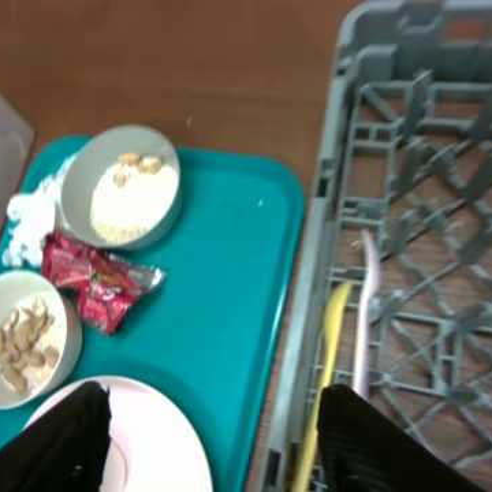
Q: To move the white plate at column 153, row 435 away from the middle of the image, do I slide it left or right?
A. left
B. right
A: A. left
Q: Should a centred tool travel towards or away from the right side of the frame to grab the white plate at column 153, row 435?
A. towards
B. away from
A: B. away from
